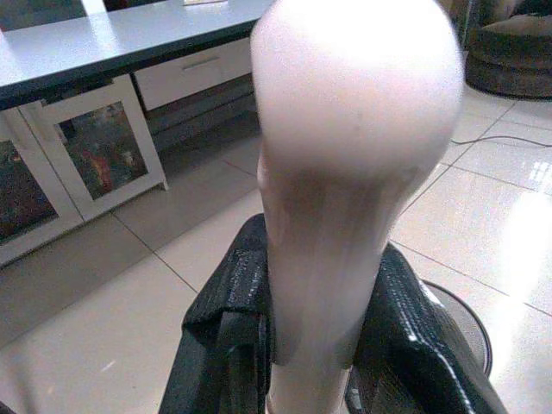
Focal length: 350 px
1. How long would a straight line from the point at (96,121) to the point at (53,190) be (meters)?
Roughly 0.270 m in a straight line.
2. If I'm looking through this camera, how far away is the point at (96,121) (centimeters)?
113.8 cm.
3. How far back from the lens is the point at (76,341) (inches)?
35.7 in or so.
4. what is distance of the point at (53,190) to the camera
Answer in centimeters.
115.6 cm from the camera.
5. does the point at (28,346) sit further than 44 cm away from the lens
Yes
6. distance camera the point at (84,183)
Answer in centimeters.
Close to 121.3 cm.
